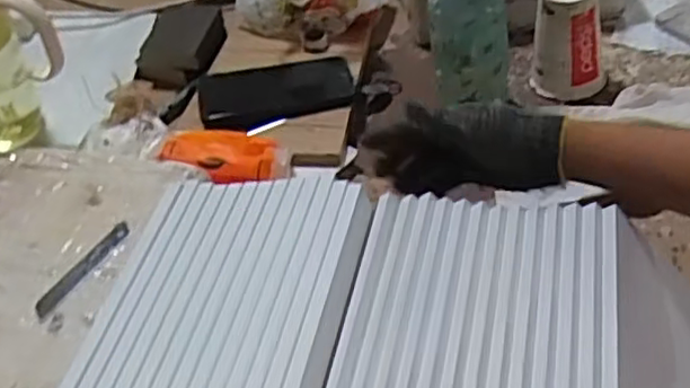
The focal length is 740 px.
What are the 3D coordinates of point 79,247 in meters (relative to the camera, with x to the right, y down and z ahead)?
(-0.216, 0.044, 0.652)

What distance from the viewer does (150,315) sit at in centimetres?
58.3

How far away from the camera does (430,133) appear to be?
58.9 cm

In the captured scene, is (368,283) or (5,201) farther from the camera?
(5,201)

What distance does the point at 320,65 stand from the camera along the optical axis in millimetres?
886

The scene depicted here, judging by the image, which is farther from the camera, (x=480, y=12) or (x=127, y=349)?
(x=480, y=12)

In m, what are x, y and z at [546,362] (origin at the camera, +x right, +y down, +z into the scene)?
(0.143, 0.120, 0.515)

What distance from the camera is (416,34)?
3.054 ft

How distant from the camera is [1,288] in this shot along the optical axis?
627 millimetres

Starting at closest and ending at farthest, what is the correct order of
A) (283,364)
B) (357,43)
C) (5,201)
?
1. (283,364)
2. (5,201)
3. (357,43)

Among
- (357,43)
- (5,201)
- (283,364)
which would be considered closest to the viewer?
(283,364)

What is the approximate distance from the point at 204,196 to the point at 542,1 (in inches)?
15.83

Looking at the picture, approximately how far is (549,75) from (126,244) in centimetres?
46.5

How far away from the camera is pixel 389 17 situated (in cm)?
101.8

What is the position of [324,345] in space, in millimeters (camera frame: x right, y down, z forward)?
(-14, 111, 553)

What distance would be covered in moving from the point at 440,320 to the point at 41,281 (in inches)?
12.65

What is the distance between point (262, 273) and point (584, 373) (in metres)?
0.252

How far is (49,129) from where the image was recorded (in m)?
0.900

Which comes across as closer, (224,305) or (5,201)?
(224,305)

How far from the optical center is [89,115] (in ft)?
2.785

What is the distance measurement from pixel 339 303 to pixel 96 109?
1.365 feet

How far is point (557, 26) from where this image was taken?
0.765 metres
